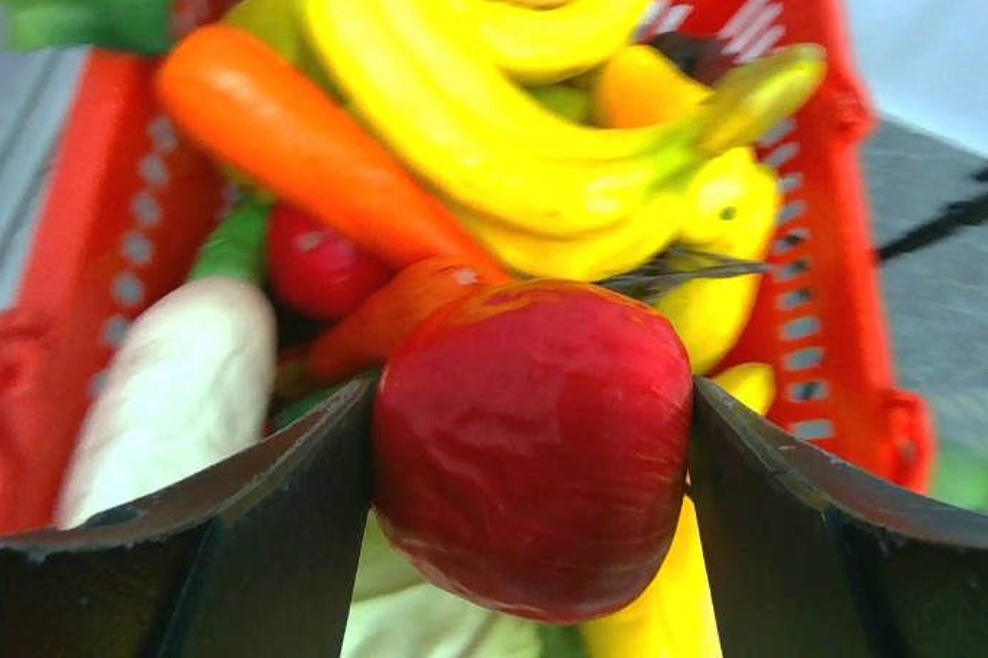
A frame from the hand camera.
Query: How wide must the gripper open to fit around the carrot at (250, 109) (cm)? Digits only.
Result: 3.6
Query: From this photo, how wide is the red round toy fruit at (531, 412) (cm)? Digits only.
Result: 6.3
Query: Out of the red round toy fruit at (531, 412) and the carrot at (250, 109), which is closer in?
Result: red round toy fruit
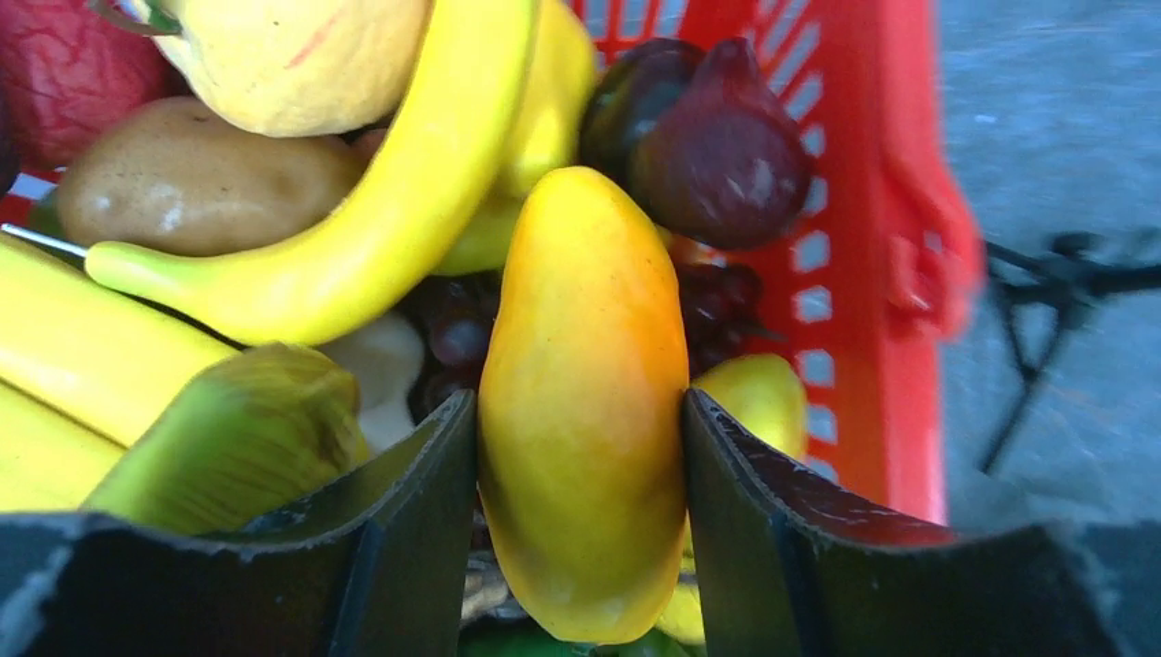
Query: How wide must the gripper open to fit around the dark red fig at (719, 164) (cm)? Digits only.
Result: 4.7
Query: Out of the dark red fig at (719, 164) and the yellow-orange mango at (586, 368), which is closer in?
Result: yellow-orange mango
